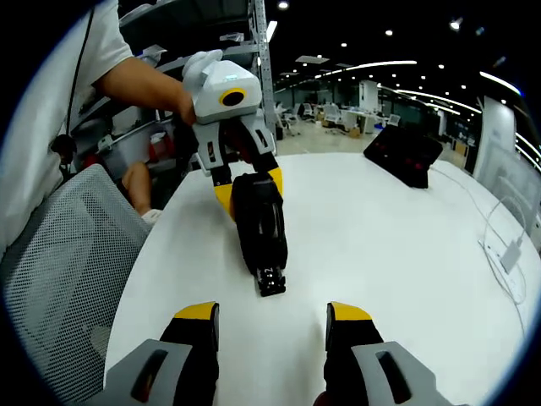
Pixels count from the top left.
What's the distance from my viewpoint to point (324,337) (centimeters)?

12.6 cm, roughly.

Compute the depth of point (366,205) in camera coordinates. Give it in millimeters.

Depth: 279 mm.

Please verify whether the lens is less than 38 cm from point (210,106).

Yes.

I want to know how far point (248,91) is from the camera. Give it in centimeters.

15.7 cm, roughly.

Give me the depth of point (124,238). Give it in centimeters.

About 22.3 cm from the camera.

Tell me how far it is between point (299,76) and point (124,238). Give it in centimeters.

596.3 cm

